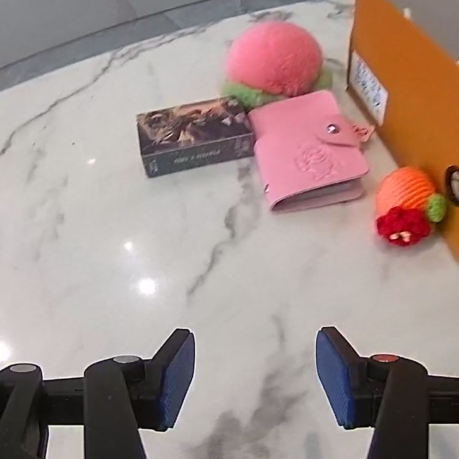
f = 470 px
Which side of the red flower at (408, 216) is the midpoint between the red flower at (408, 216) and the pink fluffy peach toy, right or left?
left
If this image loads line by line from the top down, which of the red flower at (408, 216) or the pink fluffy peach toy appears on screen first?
the pink fluffy peach toy
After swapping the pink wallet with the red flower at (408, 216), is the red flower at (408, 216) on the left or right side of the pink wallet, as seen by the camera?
left
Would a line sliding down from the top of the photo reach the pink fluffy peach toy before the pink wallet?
yes
